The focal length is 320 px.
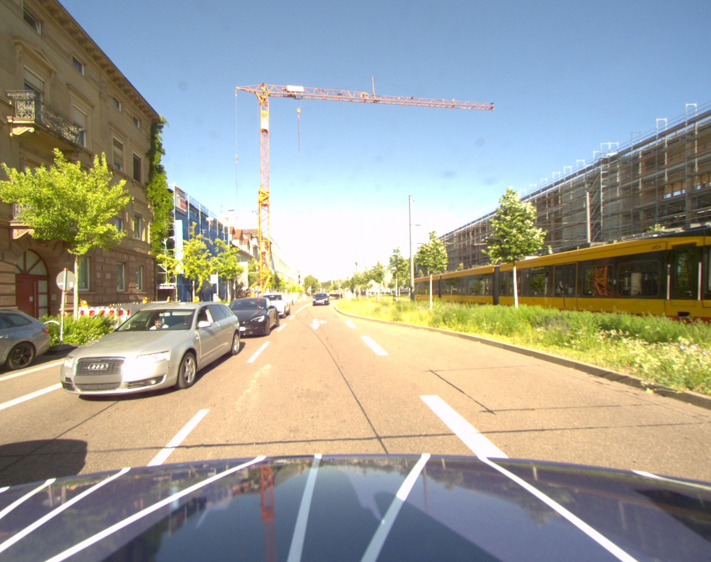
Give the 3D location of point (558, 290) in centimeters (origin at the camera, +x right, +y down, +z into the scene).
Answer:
(994, 52, 1731)

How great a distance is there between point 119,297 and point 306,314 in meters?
12.1

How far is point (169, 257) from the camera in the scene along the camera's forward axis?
23.4 m

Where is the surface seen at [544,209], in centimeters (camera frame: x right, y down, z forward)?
(3571, -1358, 6740)

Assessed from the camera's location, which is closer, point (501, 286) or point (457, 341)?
point (457, 341)

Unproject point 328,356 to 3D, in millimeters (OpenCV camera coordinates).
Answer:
(-756, 1954, 8134)

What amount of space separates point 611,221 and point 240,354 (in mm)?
60953

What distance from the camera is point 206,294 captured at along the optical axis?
2876cm

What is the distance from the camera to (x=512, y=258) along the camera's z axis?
548 inches

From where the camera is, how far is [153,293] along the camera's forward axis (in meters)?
21.8

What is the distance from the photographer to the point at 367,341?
10.4m

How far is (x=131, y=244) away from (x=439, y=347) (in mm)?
20433

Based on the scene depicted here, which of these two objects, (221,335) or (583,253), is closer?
(221,335)

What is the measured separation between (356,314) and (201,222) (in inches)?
709

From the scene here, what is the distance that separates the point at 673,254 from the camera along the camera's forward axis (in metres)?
11.3

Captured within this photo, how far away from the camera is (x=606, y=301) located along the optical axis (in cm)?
1370

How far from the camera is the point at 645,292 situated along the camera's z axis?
40.3ft

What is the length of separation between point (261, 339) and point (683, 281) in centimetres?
1487

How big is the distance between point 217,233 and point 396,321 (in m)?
25.8

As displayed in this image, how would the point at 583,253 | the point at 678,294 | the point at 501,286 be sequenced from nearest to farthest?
1. the point at 678,294
2. the point at 583,253
3. the point at 501,286

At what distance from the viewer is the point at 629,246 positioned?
42.4 ft

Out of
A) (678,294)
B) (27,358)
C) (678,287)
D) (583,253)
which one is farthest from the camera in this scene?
(583,253)

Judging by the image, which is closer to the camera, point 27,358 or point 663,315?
point 27,358
